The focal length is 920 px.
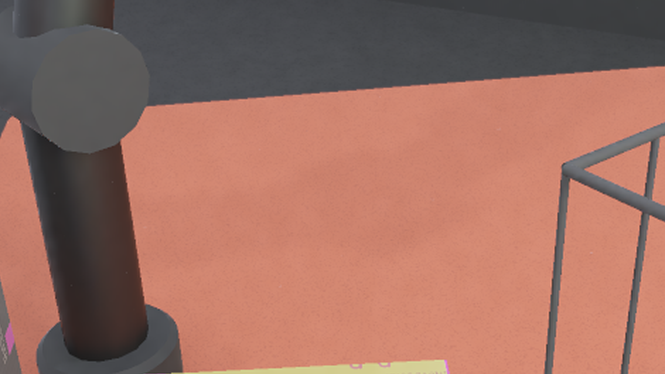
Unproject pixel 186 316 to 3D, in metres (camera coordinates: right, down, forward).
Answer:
(-0.093, 0.082, 0.591)

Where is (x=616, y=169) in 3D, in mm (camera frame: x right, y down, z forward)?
(237, -15, 755)

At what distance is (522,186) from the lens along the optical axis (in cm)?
73.4

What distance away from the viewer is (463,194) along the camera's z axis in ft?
2.38

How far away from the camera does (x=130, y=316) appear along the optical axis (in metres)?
0.49

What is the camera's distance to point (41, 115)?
16.22 inches

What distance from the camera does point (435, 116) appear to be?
34.07 inches

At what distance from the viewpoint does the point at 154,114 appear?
893 mm

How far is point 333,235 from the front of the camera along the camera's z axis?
0.68 meters

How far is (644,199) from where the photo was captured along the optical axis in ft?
0.89

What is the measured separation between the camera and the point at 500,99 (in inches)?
35.35
